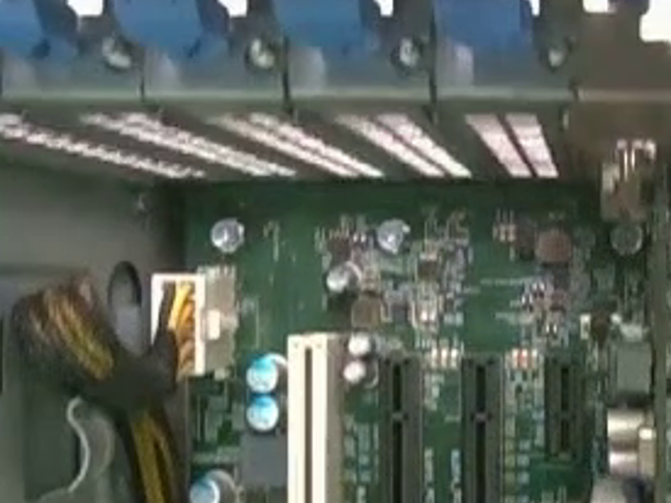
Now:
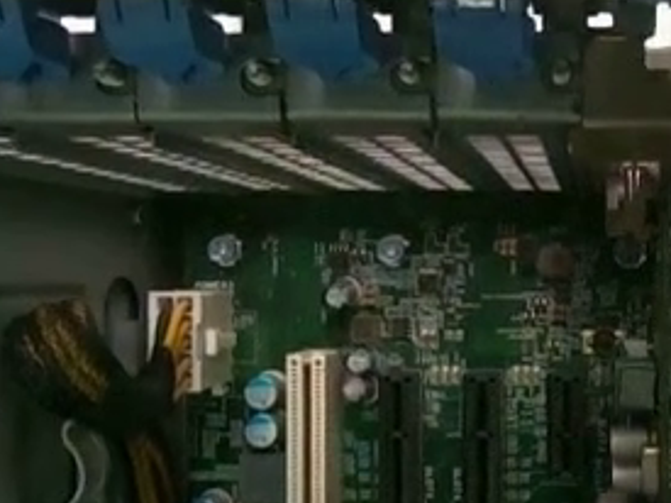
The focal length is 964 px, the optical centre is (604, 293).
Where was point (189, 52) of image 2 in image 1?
[194, 28]
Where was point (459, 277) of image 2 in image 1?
[459, 262]
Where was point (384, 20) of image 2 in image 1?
out of view
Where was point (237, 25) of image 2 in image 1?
[242, 4]
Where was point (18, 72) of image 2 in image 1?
[27, 49]
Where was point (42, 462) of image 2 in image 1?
[48, 440]
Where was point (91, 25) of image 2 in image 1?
[99, 3]
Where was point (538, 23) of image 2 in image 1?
[535, 2]
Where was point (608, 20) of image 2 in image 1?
out of view
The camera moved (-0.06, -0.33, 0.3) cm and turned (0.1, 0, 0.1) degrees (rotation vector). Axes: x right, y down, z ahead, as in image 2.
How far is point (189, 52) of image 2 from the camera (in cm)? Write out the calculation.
Match in image 1: (194, 28)
Lens distortion: small
With the camera's turn undone = (194, 28) rotated by (-0.1, 0, -0.1) degrees = (194, 31)
Shift in y = 31 - 52 = -21 px
Pixels from centre = 31 - 293 = -262 px
Depth = (focal length * move down - pixels from centre * move ahead) / shift = (964 * (-0.33) - (-262) * 0.3) / (-21) = (-318.12 - (-78.6)) / (-21) = -239.52 / (-21) = 11.4 cm
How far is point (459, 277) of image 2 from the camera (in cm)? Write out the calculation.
Match in image 1: (459, 262)
Lens distortion: small
With the camera's turn undone = (459, 262) rotated by (-0.1, 0, -0.1) degrees = (459, 264)
Shift in y = 264 - 277 = -13 px
Pixels from centre = 264 - 293 = -29 px
Depth = (focal length * move down - pixels from centre * move ahead) / shift = (964 * (-0.33) - (-29) * 0.3) / (-13) = (-318.12 - (-8.7)) / (-13) = -309.42 / (-13) = 23.8 cm
